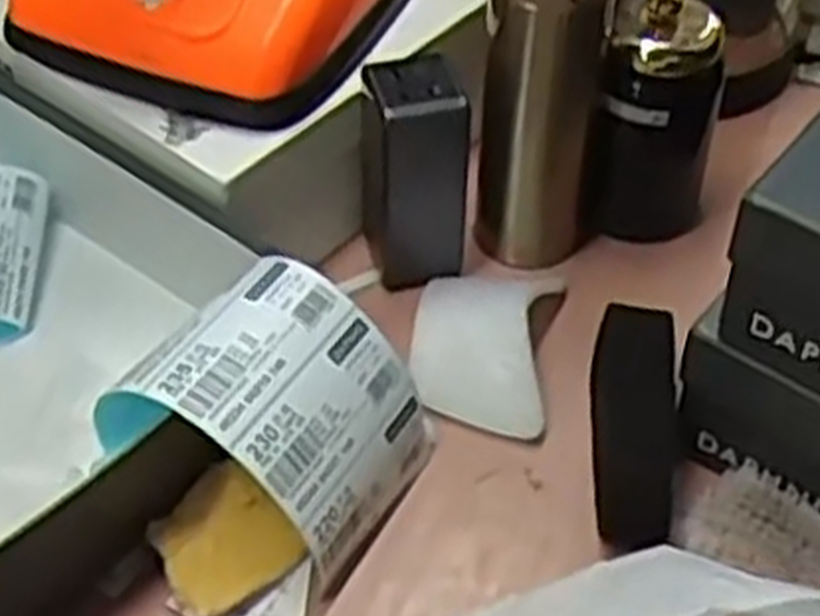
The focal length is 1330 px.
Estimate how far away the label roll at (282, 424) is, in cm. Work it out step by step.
Endpoints: (159, 346), (385, 517)
Actual span: about 13.7 cm
Apparent span = sqrt((385 - 159)^2 + (517 - 346)^2) = 283 px
Distance = focal length * actual span / apparent span = 1330 * 13.7 / 283 = 64.4 cm
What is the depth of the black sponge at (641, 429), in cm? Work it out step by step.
Endpoints: (630, 305), (639, 550)
Actual span: about 12.7 cm
Apparent span = sqrt((639 - 630)^2 + (550 - 305)^2) = 245 px
Distance = focal length * actual span / apparent span = 1330 * 12.7 / 245 = 68.9 cm
